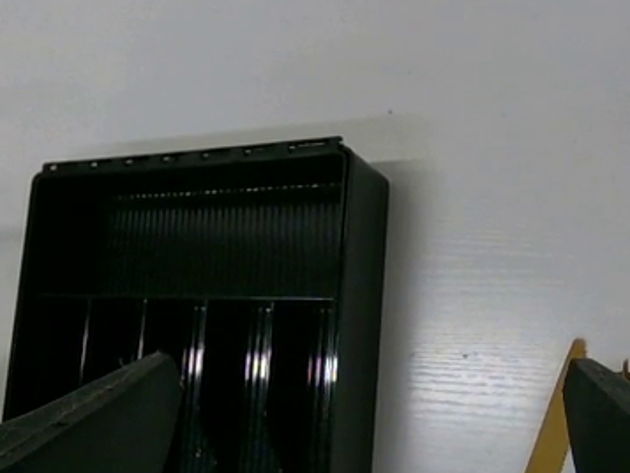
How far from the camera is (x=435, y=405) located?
347 millimetres

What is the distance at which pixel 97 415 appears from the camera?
11.3cm

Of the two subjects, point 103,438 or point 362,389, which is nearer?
point 103,438

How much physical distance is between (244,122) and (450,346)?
7.63 inches

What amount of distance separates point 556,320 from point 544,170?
0.254ft

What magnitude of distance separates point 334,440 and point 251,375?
3.29 inches

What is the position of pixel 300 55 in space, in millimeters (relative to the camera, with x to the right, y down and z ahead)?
(-8, -110, 434)

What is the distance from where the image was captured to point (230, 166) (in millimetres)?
385

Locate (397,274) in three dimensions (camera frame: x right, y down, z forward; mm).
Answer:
(45, 21, 373)

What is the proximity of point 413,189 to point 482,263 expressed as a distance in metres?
0.058

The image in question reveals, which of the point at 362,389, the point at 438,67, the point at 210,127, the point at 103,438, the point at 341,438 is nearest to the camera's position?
the point at 103,438

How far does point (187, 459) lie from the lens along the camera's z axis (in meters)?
0.402

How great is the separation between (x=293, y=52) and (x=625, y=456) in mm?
371

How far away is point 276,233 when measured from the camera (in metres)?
0.407

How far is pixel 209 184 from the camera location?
425 millimetres

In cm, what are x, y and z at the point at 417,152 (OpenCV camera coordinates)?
(5.7, -4.6, 38.3)

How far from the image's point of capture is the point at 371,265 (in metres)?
0.359

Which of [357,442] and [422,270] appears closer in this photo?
[357,442]

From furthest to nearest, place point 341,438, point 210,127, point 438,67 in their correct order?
point 210,127
point 438,67
point 341,438

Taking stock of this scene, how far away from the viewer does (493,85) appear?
0.370 m

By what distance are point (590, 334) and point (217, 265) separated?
217 millimetres

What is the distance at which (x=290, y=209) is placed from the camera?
405 mm
